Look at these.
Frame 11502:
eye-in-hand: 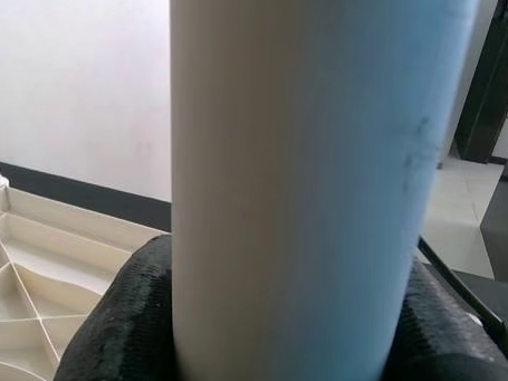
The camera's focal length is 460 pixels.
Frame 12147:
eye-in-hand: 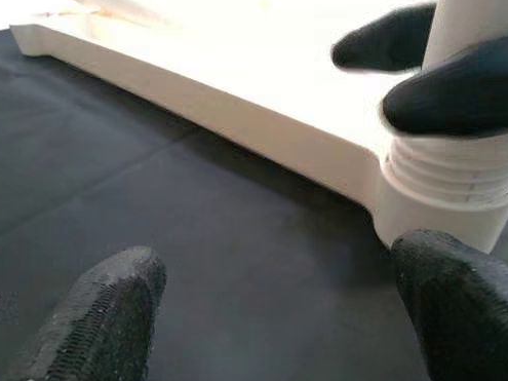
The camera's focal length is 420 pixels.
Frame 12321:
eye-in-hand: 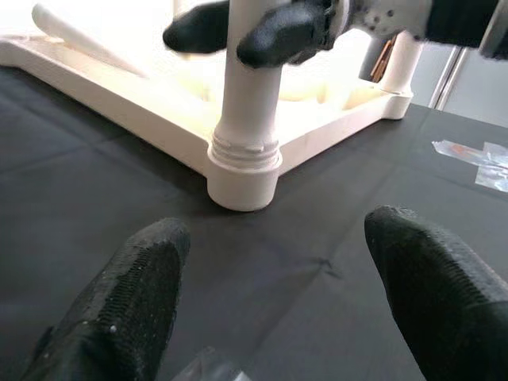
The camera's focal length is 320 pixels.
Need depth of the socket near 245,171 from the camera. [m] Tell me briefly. 0.202m.
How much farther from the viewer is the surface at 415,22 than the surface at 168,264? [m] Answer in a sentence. The surface at 415,22 is 0.144m farther back.
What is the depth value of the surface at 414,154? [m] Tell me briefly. Maybe 0.385m.
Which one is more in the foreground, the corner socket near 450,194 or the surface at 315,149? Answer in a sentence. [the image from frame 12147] The corner socket near 450,194 is nearer the lens.
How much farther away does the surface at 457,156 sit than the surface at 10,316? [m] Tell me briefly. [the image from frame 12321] Estimated 0.266m.
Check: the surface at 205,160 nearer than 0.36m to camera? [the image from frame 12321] Yes.
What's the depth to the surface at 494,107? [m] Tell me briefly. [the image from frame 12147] Around 0.101m.
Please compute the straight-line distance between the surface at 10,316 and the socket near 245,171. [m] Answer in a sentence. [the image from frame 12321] The distance is about 0.135m.
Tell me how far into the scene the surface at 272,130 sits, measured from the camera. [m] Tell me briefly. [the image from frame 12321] 0.201m or so.
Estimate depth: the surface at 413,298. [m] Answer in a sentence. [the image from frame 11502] It's about 0.066m away.
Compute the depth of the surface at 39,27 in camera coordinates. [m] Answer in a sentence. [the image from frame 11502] It's 0.734m away.
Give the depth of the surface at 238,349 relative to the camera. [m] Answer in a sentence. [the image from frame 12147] The surface at 238,349 sits about 0.142m away.
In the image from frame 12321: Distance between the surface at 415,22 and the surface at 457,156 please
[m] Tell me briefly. Around 0.238m.
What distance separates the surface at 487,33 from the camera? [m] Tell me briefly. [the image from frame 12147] Depth: 0.108m.
